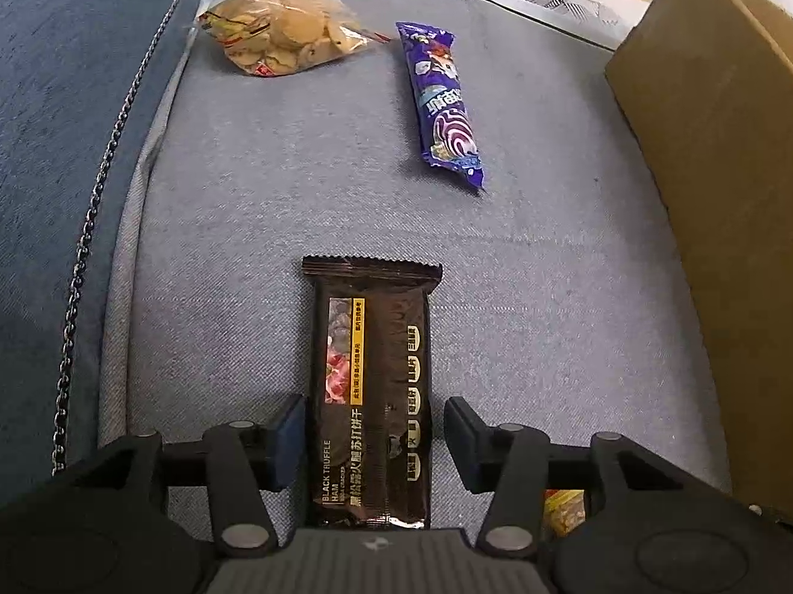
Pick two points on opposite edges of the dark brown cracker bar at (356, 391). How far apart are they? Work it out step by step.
Actual size ≈ 4.5 cm
Edges: (309, 391), (430, 392)
Size in the image = √((430 − 309)² + (392 − 391)²) = 121 px
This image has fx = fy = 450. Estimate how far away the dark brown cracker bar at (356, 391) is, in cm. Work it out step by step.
Depth = focal length × actual size ÷ size in the image = 450 × 4.5 ÷ 121 = 16.7 cm
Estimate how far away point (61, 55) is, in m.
0.110
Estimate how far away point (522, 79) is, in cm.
26.1
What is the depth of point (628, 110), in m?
0.265
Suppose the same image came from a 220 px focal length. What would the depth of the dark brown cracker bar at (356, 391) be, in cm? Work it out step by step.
Depth = focal length × actual size ÷ size in the image = 220 × 4.5 ÷ 121 = 8.2 cm
